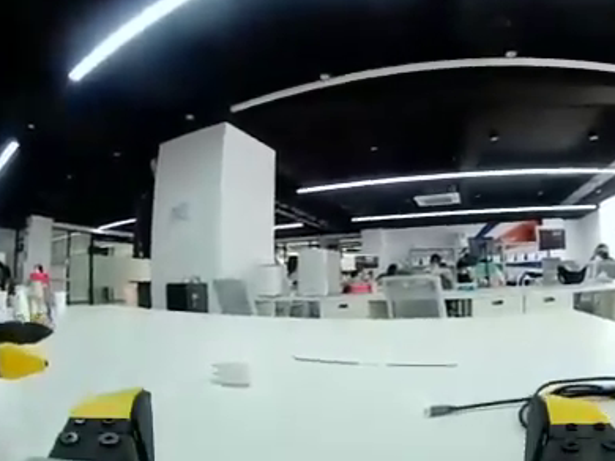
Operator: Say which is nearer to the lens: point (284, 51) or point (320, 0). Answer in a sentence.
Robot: That's point (320, 0).
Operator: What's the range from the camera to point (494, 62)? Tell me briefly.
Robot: About 2.28 m from the camera.
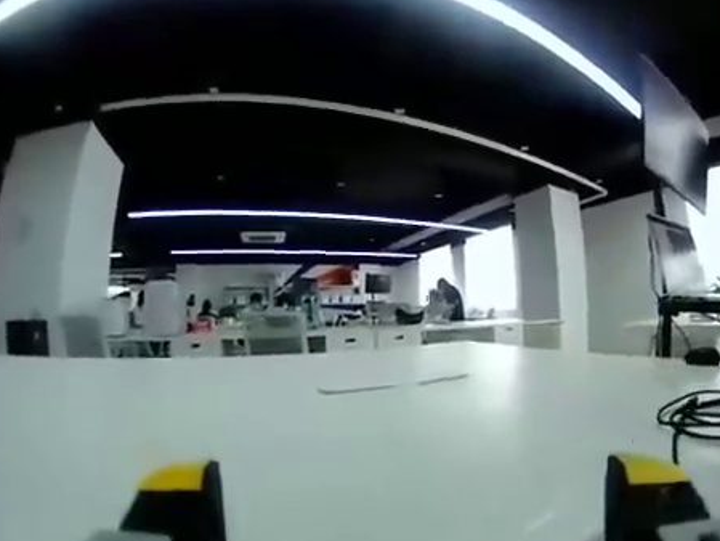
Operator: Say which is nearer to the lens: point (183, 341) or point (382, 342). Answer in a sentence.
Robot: That's point (183, 341).
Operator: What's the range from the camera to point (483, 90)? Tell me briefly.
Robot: About 2.64 m from the camera.
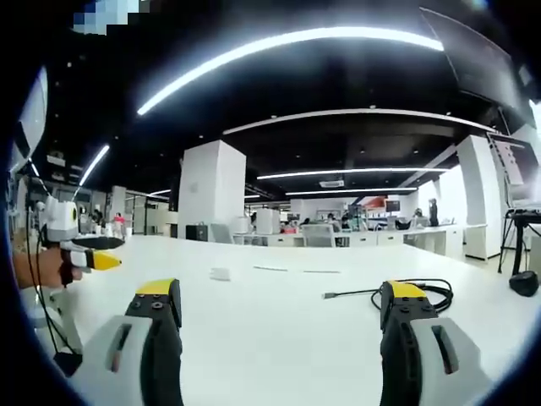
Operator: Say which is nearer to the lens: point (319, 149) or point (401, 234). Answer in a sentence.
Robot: That's point (401, 234).
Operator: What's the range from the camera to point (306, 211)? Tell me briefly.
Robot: About 5.50 m from the camera.
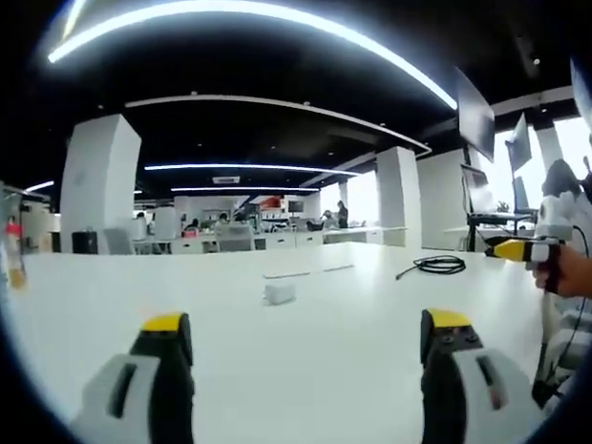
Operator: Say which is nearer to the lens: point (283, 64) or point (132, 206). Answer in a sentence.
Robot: That's point (283, 64).
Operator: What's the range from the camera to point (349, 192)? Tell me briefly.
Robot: About 6.31 m from the camera.
